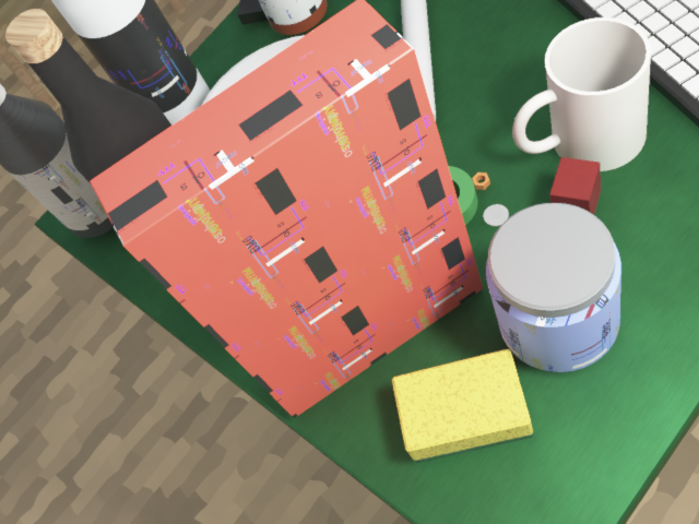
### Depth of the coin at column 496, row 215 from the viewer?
Roughly 28 in.

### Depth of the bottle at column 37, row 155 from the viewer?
Roughly 28 in.

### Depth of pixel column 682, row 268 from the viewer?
Roughly 25 in.

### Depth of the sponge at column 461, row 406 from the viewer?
Roughly 24 in.

